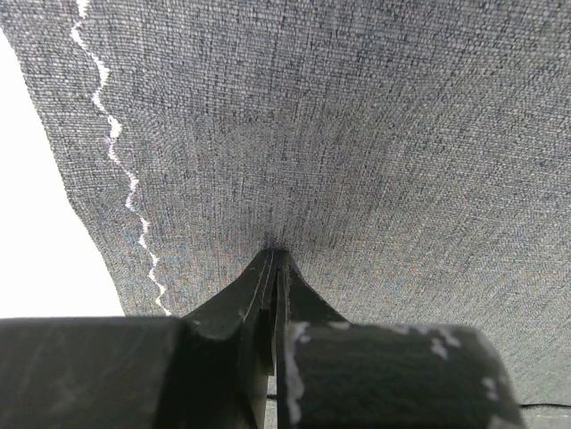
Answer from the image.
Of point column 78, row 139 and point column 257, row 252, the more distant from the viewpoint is point column 257, row 252.
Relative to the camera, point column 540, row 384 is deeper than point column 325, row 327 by twenty-one centimetres.
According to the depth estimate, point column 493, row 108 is ten centimetres from the camera.
